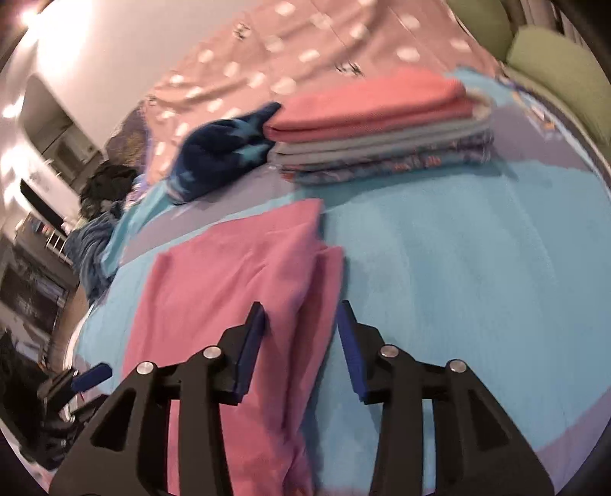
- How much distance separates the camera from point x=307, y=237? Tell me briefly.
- Somewhere near 16.7 cm.
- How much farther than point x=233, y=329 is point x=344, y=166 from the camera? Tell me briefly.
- by 11.2 cm
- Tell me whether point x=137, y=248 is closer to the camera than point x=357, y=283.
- No
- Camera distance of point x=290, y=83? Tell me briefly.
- 57.7 cm.
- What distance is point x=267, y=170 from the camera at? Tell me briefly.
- About 30.8 cm from the camera.
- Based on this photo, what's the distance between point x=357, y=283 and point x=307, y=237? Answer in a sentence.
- I get 4.7 cm.
